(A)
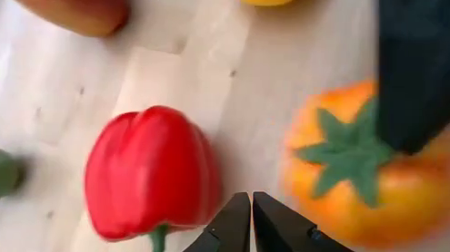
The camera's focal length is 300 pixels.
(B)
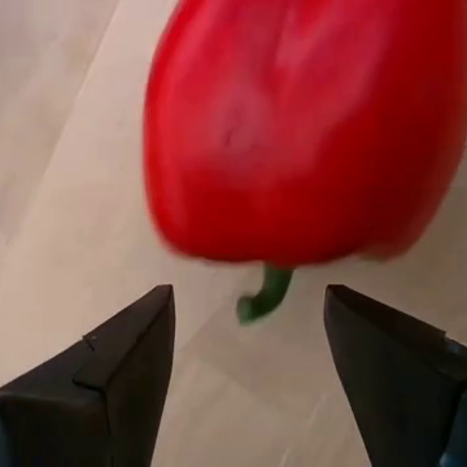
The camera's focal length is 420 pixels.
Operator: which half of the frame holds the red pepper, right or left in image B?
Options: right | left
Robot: right
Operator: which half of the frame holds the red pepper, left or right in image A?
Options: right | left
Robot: left
